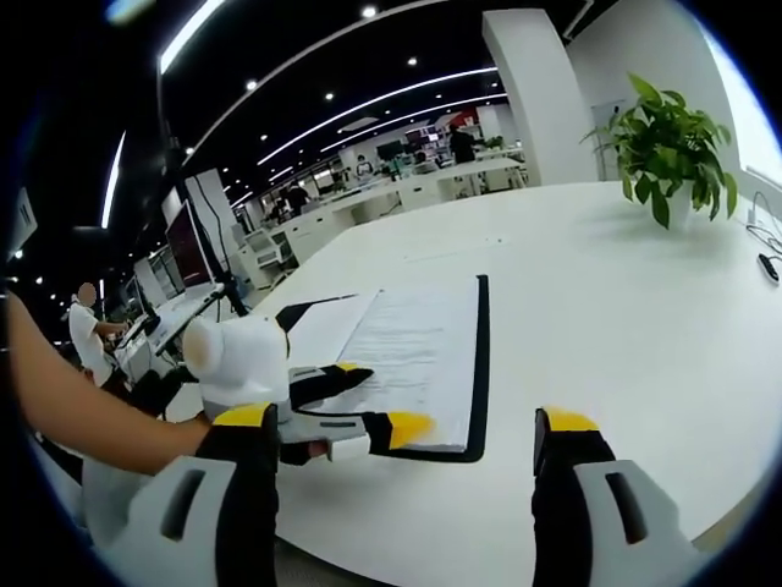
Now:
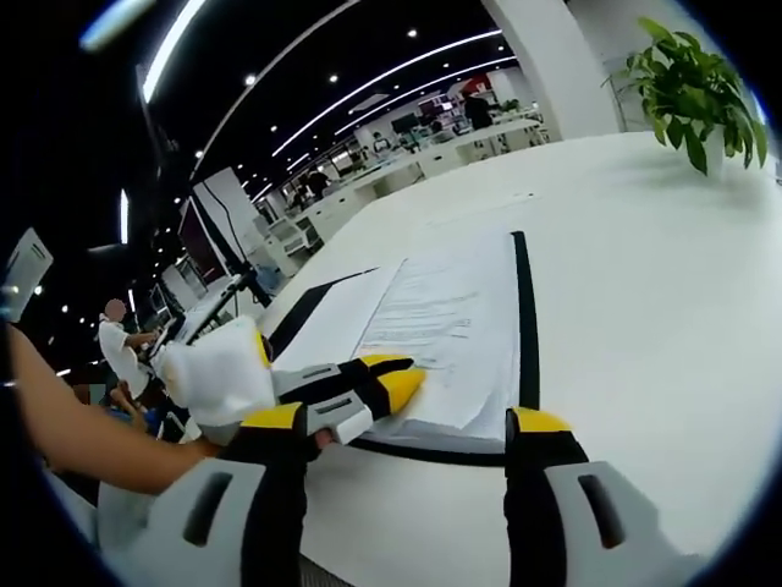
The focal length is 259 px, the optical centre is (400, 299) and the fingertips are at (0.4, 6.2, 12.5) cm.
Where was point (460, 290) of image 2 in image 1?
[427, 324]
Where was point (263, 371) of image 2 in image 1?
[284, 360]
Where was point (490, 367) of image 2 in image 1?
[448, 392]
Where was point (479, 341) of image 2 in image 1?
[440, 369]
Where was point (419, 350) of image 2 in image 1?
[389, 370]
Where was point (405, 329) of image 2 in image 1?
[378, 352]
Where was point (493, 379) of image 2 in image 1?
[449, 399]
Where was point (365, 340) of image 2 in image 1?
[343, 359]
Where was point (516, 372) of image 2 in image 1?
[469, 395]
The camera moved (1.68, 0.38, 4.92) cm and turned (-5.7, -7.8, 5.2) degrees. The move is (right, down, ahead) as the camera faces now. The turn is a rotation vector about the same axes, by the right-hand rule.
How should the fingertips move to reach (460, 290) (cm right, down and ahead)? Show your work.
In image 1: (427, 324)
Lens distortion: small
Without the rotation = (427, 324) rotated by (5.7, 7.8, -5.2) degrees = (464, 294)
Parallax in x = 464 - 460 = 4 px, too small to triangulate
Depth by eye ≈ 29.3 cm
Right of the camera = (x - centre x) · depth / focal length = (460 - 400) · 29.3 / 259 = 6.8 cm
Down from the camera = (y - centre y) · depth / focal length = (290 - 299) · 29.3 / 259 = -1.0 cm
From the fingertips = (right, down, depth) - fingertips = (6.8, -1.0, 29.3) - (0.4, 6.2, 12.5) = (6.4, -7.2, 16.8) cm
Between the fingers? no
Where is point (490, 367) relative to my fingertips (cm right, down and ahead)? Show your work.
In image 1: (448, 392)
Lens distortion: too large to triangulate
Depth by eye ≈ 19.0 cm
Right of the camera ≈ 7.1 cm
Down from the camera ≈ 5.3 cm
From the fingertips = (right, down, depth) - fingertips = (7.1, 5.3, 19.0) - (0.4, 6.2, 12.5) = (6.7, -0.9, 6.5) cm
Between the fingers? no
